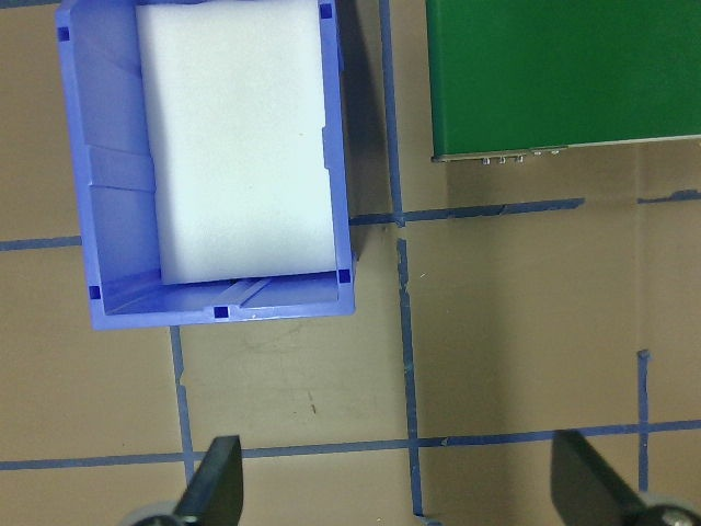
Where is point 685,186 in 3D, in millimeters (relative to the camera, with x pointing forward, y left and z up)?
(490, -320, 74)

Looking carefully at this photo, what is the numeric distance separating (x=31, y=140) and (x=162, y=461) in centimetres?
35.7

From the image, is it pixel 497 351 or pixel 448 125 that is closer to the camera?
pixel 448 125

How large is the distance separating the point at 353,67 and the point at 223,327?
0.949ft

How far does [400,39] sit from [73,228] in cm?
37.6

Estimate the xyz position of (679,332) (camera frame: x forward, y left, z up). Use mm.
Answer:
(506, -325, -69)

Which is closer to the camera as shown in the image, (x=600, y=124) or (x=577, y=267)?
(x=600, y=124)

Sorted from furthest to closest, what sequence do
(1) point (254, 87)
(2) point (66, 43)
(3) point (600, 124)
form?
(1) point (254, 87), (3) point (600, 124), (2) point (66, 43)

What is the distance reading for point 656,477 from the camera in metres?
0.52

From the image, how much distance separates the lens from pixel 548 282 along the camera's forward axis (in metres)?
0.51

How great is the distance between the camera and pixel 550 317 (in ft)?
1.67

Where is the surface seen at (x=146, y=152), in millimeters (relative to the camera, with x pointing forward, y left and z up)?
(462, 190, 101)

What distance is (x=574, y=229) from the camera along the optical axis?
49.8cm

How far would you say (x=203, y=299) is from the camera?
0.42 metres

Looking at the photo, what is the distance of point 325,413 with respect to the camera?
529mm

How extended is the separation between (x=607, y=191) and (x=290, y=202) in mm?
306

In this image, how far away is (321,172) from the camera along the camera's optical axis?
468 mm

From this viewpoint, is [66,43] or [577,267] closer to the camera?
[66,43]

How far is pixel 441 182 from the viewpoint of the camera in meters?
0.50

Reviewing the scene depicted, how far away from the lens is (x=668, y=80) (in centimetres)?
41.5

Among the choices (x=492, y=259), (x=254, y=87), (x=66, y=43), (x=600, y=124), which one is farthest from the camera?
(x=492, y=259)

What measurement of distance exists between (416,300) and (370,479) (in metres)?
0.20

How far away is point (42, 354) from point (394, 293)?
37.6 cm
